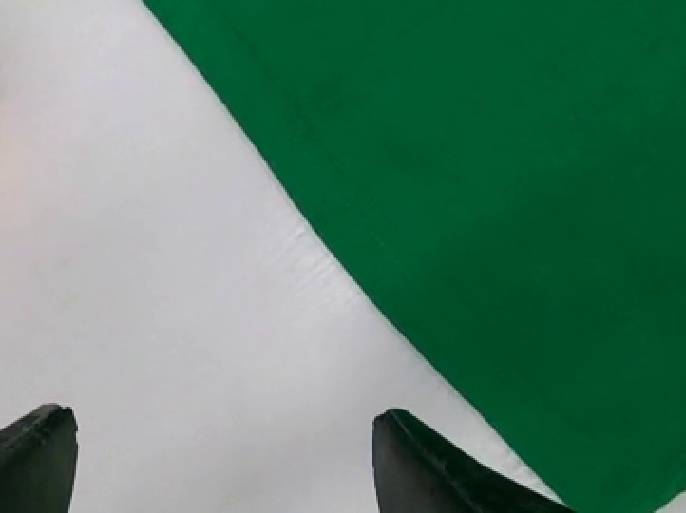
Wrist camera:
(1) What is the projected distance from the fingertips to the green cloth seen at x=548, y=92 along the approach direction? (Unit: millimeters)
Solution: Approx. 102 mm
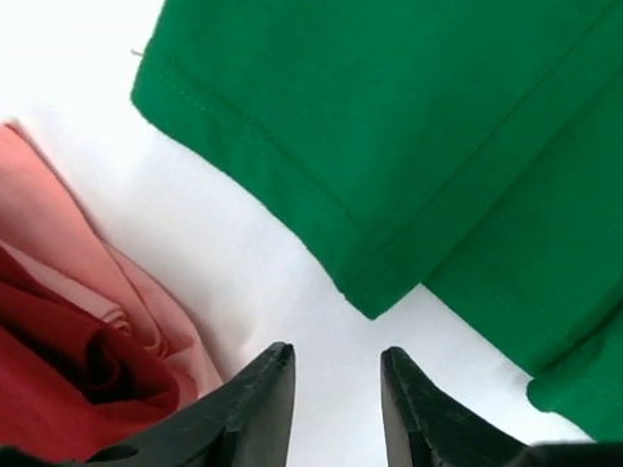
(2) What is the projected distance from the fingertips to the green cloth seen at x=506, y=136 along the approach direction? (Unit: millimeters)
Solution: Approx. 44 mm
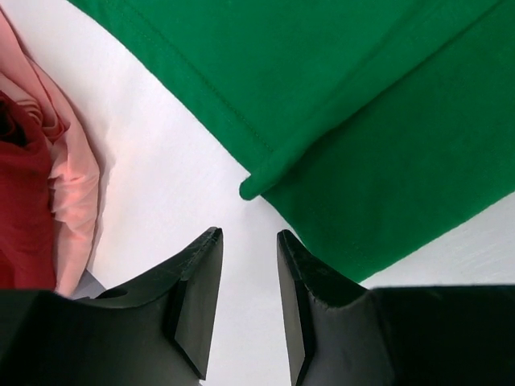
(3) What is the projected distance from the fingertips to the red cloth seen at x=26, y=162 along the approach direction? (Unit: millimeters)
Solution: Approx. 50 mm
